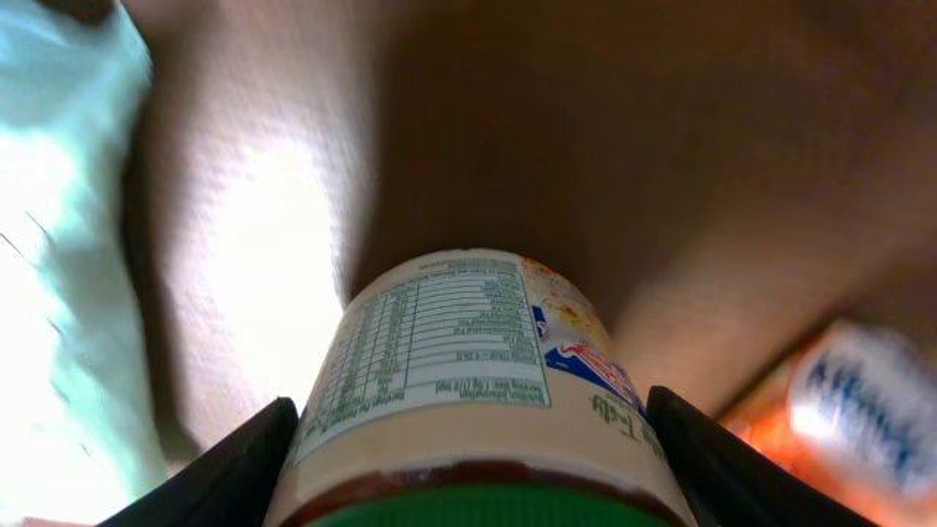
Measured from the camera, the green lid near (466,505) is 55 mm away.
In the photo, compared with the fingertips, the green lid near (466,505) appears lower.
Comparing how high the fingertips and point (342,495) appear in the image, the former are higher.
